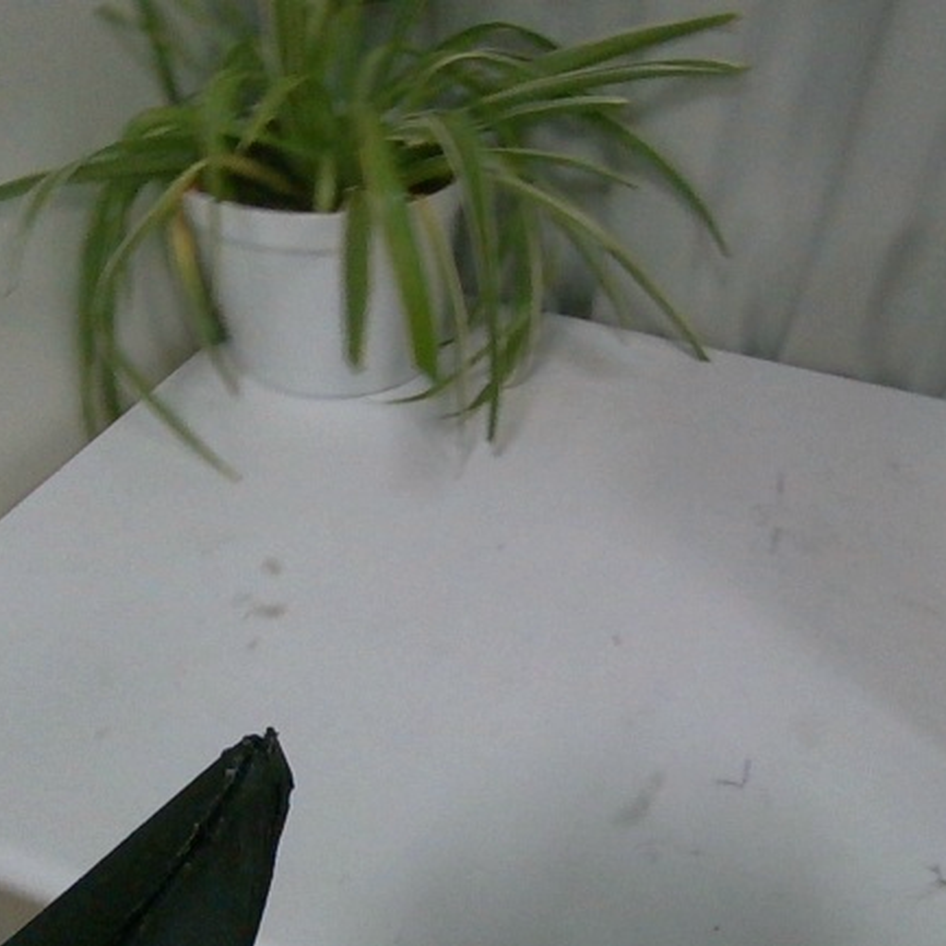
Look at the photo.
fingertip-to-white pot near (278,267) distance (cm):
42
